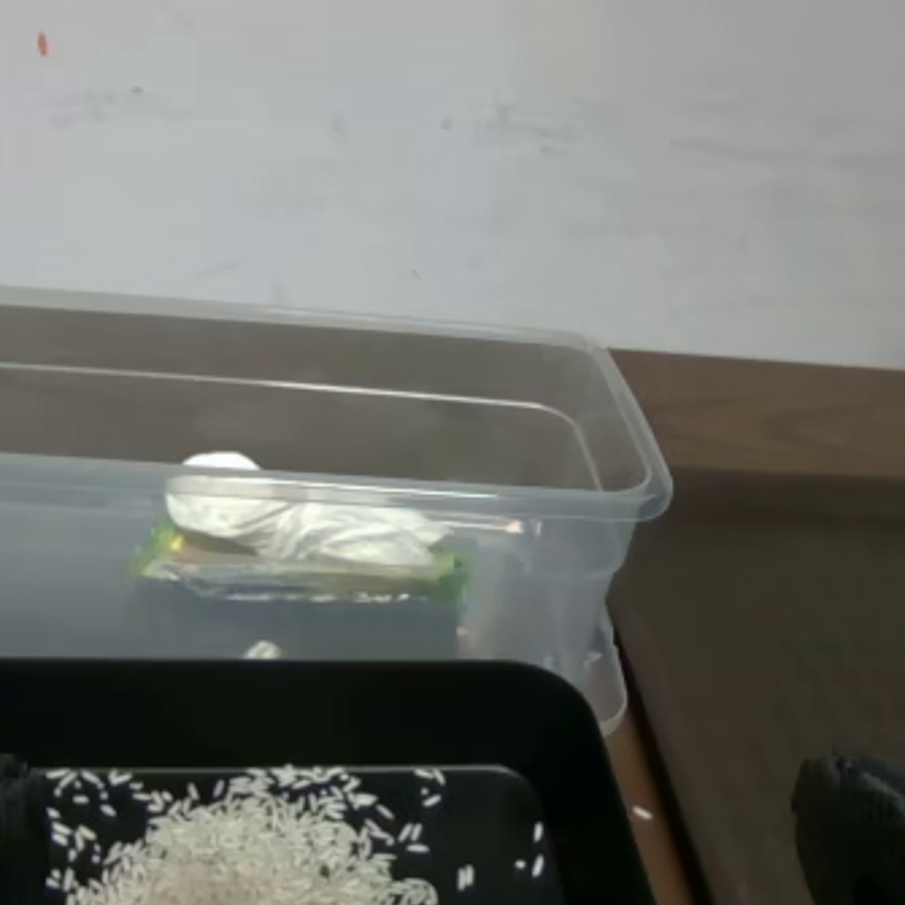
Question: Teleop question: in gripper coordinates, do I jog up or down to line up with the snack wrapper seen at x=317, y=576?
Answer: down

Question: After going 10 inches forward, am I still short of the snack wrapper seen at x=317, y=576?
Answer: nope

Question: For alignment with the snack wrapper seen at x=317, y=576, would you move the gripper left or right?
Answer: left

